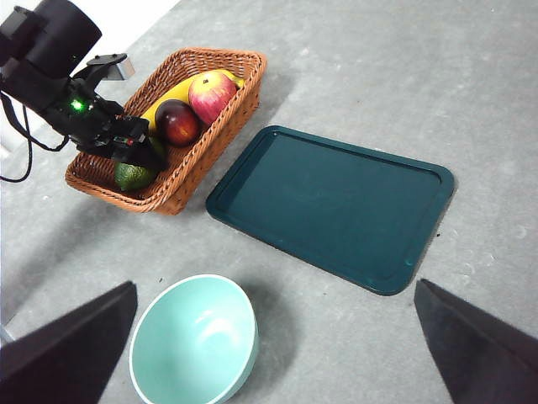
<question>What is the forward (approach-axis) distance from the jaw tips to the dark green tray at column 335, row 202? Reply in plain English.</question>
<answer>That'd be 30.4 cm.</answer>
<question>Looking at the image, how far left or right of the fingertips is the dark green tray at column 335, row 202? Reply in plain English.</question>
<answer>Close to 6.9 cm to the right.</answer>
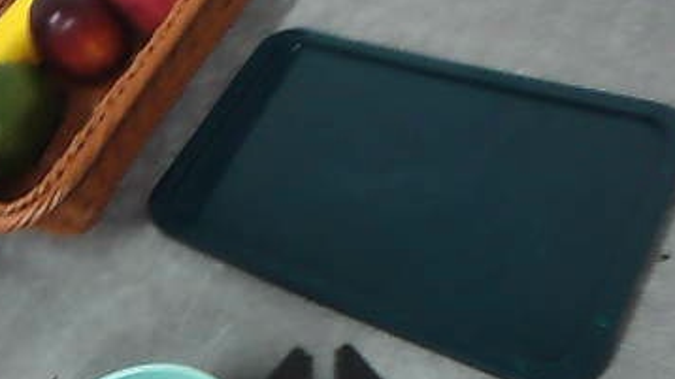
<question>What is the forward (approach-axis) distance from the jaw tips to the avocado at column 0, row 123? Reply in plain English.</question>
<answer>That'd be 37.9 cm.</answer>
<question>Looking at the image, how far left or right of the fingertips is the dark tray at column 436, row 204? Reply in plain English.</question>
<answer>Close to 6.1 cm to the right.</answer>
